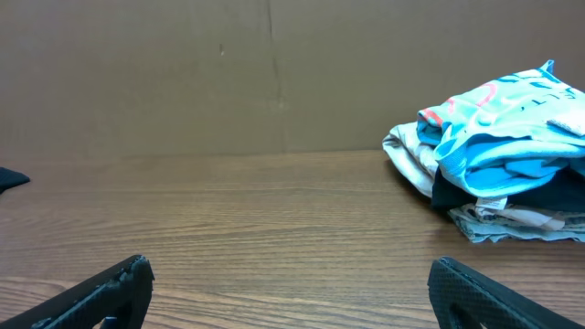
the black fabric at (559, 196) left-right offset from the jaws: Right 26.4 cm
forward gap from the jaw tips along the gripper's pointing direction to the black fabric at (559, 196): 17.8 cm
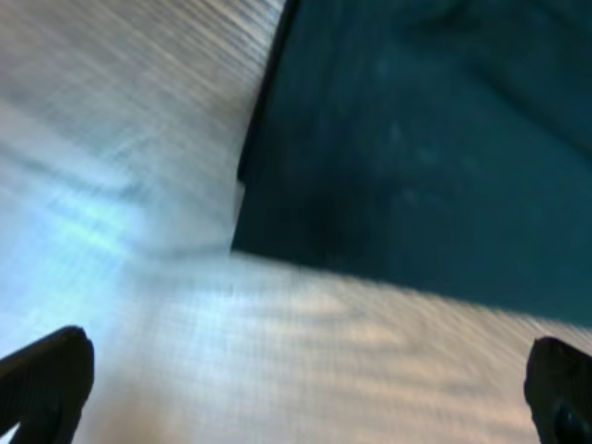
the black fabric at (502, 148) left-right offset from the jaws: Right 6.9 cm
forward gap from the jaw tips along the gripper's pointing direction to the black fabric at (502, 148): 8.3 cm
